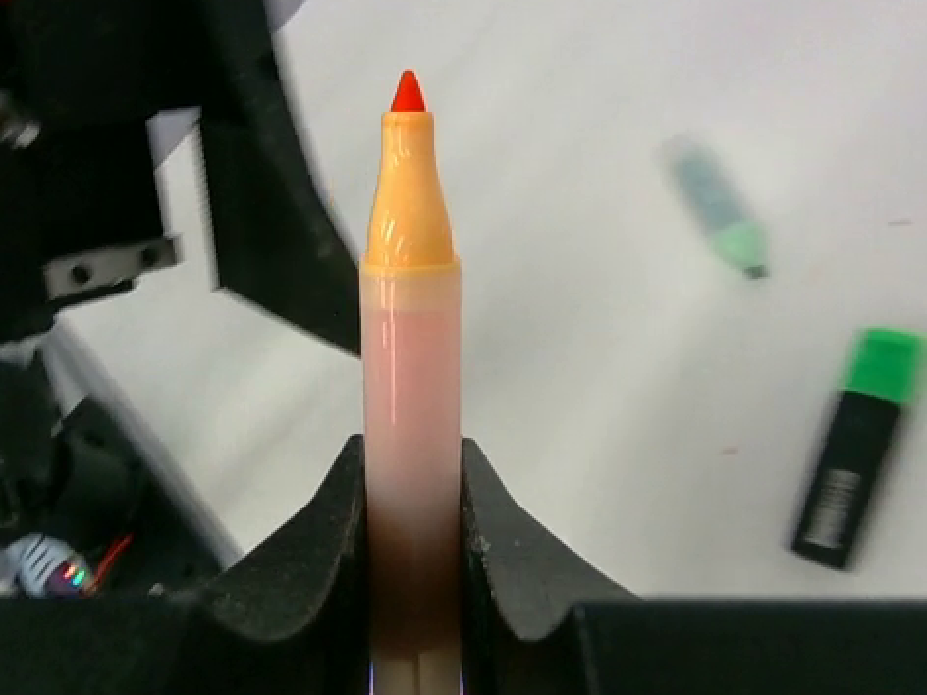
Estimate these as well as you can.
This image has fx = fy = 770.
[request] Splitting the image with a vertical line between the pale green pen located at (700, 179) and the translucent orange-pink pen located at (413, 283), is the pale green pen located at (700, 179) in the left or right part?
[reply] right
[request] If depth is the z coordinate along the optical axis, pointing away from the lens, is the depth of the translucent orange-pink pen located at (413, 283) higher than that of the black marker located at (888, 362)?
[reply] no
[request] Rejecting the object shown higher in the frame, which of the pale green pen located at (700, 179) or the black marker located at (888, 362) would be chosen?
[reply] the black marker
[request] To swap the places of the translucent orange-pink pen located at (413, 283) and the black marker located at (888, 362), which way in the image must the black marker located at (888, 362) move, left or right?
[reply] left
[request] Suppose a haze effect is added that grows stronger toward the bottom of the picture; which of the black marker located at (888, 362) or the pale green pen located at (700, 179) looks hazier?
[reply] the black marker
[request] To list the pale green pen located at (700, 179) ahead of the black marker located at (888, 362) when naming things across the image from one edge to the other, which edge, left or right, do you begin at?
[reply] left
